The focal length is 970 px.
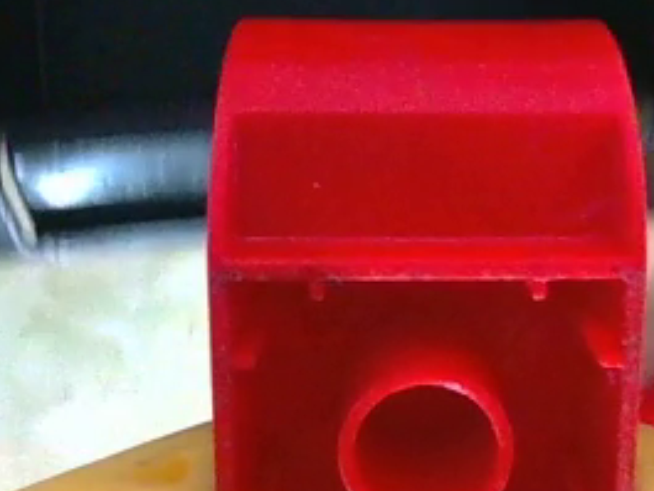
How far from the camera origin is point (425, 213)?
2.61 inches

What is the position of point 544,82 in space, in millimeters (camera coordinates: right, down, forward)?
(15, -11, 67)

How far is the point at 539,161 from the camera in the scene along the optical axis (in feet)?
0.217

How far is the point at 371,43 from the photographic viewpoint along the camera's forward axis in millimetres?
69

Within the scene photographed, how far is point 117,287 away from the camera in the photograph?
185 mm

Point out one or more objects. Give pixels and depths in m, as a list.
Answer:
- red lego (423, 262): 0.064 m

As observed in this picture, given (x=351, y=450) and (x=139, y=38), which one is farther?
(x=139, y=38)

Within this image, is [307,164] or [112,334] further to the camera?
[112,334]

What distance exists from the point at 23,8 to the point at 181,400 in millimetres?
77

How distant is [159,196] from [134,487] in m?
0.071

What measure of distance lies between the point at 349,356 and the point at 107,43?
0.387 feet

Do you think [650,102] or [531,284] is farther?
[650,102]

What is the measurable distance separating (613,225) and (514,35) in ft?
0.052

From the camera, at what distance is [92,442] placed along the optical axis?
18.9 cm

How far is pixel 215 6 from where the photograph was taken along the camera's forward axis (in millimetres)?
174

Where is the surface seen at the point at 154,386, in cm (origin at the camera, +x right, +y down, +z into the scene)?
(-3.2, 2.5, 18.8)

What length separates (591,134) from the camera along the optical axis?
66mm

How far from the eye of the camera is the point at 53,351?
18.6cm
